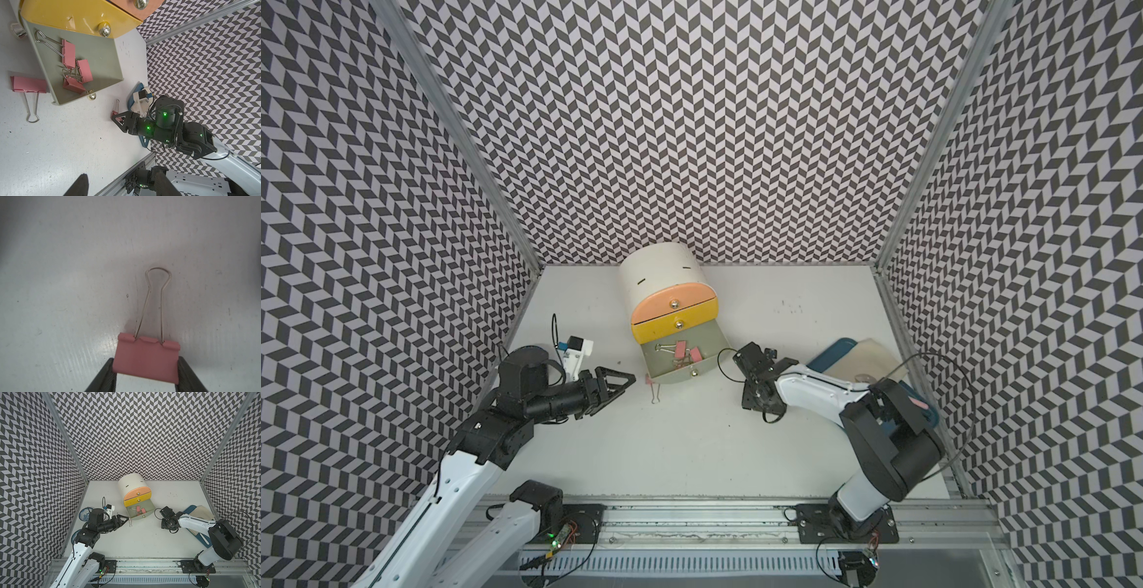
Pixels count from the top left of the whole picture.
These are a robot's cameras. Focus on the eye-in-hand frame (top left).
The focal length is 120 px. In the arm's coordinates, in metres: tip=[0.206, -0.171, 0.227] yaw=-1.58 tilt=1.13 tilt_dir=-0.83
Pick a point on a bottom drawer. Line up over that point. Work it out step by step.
Bottom drawer: at (102, 53)
Going straight down, the gripper lands at: (116, 175)
Gap right in the picture ~ 0.132 m (measured in the arm's xy plane; from this camera angle, the point appears left of the landing spot)
Gap up in the picture ~ 0.238 m
Picture right, in the arm's axes = (cos(yaw), sin(yaw)) = (cos(-1.58), sin(-1.58)) = (-0.009, -1.000)
Picture up, in the arm's axes = (-sin(yaw), cos(yaw)) = (1.000, -0.009)
Move = gap right * picture right + gap up * picture up = 0.132 * (-0.009, -1.000) + 0.238 * (1.000, -0.009) = (0.237, -0.134) m
New position = tip + move = (0.206, -0.171) + (0.237, -0.134) = (0.443, -0.305) m
Length of the move = sqrt(0.237**2 + (-0.134)**2) = 0.272 m
Lined up already (within 0.02 m)? 0.272 >= 0.02, so no
